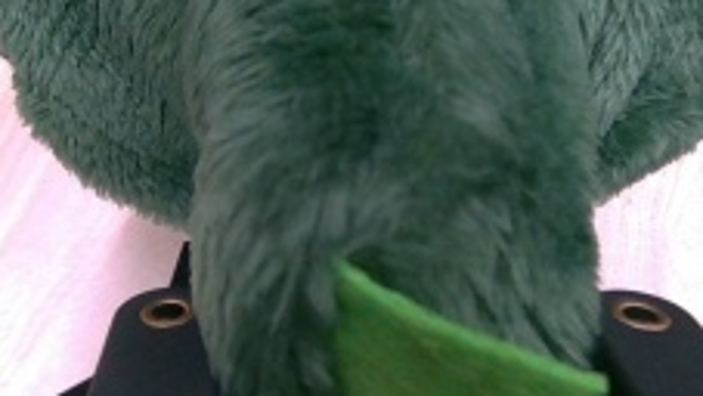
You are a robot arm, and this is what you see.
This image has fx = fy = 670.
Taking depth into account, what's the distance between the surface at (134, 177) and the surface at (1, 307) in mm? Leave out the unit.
152
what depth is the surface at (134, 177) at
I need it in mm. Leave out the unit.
88
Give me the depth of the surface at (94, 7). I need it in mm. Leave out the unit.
82
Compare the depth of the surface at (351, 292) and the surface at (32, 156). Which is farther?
surface at (32, 156)
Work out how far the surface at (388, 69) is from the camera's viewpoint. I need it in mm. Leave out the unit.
66
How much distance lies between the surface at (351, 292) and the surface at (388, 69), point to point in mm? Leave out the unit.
22
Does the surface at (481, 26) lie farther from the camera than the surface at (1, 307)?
no
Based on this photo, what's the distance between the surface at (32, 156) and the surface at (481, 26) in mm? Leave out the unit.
201
